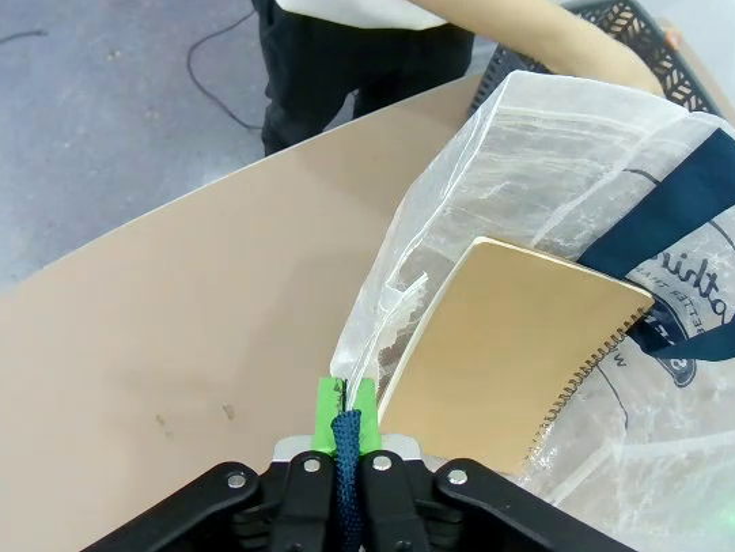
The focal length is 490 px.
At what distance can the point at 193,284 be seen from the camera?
408 millimetres

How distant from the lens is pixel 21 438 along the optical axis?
0.345 m

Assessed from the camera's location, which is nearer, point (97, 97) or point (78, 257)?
point (78, 257)

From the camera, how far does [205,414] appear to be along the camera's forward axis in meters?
0.383

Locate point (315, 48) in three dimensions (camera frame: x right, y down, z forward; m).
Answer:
(-0.060, -0.274, 0.547)

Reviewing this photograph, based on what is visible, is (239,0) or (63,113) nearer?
(63,113)

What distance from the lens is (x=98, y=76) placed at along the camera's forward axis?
1370 mm

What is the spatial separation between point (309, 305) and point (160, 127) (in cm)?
120.2

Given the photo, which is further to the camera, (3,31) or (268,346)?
(3,31)

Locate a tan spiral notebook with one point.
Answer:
(508, 356)

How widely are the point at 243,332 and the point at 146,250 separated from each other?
0.381 ft

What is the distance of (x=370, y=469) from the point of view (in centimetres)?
10.3

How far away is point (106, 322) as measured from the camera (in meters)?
0.386

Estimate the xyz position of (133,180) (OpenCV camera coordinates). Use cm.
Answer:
(-68.0, -27.9, 130.8)

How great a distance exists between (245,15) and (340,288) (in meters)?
1.480

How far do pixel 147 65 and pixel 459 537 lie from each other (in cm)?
168.4

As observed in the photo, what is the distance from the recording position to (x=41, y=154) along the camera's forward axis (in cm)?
127.7

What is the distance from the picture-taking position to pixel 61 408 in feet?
1.181
